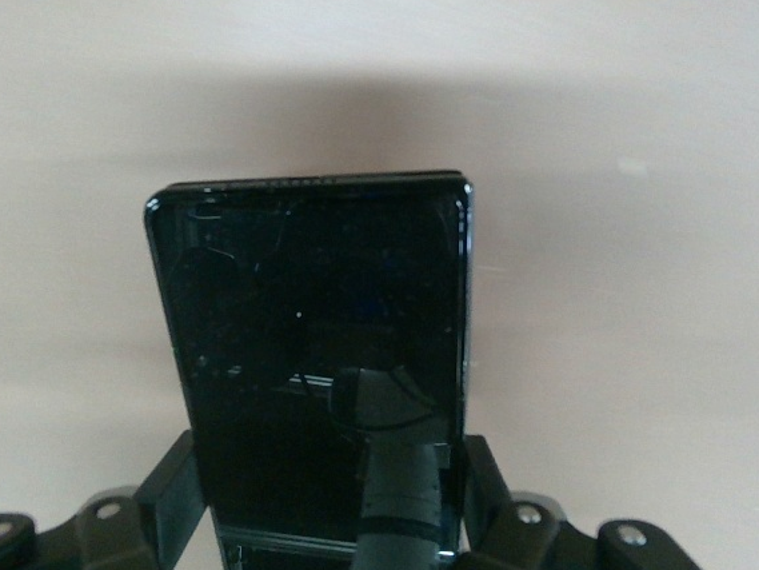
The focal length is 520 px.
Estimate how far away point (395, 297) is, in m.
0.12
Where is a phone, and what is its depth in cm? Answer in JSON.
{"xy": [314, 293], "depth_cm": 11.8}
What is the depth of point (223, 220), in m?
0.11
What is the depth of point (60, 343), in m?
0.21
